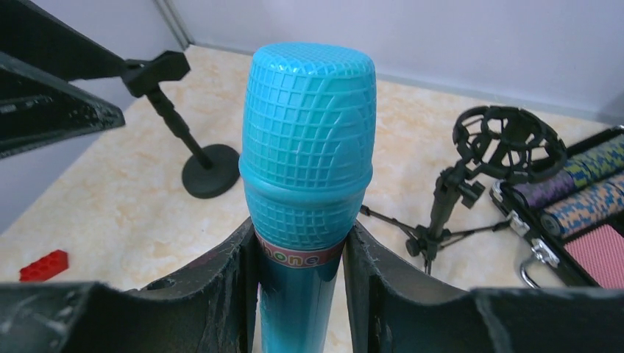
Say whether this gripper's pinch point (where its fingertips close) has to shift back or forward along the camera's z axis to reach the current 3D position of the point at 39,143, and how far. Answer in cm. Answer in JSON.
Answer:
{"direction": "forward", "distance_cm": 2.5}

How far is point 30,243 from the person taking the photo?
0.56 meters

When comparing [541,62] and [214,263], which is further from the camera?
[541,62]

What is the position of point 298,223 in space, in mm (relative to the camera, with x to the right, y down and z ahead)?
(-4, 14, 101)

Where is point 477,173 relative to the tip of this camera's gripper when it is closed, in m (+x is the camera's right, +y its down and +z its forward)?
(0.144, -0.025, 0.121)

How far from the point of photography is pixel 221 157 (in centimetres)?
56.5

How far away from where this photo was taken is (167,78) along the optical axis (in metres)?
0.40

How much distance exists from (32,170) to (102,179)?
0.14 m

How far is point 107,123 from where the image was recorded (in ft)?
0.61

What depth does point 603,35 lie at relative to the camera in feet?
1.39

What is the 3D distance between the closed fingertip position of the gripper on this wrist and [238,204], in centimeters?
39.2

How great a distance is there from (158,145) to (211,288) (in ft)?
2.10

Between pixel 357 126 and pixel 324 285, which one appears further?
pixel 324 285

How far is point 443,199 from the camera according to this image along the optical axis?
28.0cm

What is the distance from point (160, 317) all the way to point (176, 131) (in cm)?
46.0

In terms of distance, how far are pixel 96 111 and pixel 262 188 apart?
0.475ft

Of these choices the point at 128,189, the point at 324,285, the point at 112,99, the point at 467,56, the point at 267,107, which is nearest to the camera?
the point at 267,107

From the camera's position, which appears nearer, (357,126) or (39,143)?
(357,126)

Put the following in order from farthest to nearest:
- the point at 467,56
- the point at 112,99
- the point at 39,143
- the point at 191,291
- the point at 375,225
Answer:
the point at 112,99 > the point at 467,56 > the point at 375,225 > the point at 39,143 > the point at 191,291

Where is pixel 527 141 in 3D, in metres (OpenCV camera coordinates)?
(0.195, -0.034, 0.286)

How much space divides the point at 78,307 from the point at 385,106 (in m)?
0.59

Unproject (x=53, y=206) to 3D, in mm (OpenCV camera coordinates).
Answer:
(-492, 52, 598)

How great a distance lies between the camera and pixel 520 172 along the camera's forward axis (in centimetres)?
26.6

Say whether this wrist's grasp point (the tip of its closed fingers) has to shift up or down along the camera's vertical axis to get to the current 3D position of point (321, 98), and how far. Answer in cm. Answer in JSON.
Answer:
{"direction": "up", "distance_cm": 4.1}

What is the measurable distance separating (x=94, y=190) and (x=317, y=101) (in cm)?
66.4

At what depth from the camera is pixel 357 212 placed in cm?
11.2

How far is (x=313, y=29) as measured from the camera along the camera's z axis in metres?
0.64
